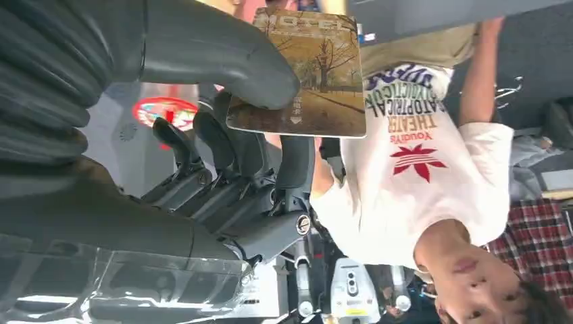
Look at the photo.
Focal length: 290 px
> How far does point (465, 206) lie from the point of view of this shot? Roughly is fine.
67 centimeters
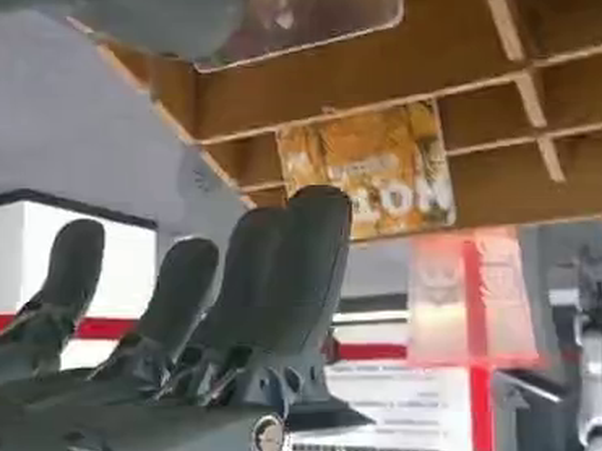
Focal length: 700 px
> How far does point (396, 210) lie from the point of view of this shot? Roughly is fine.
24 centimeters
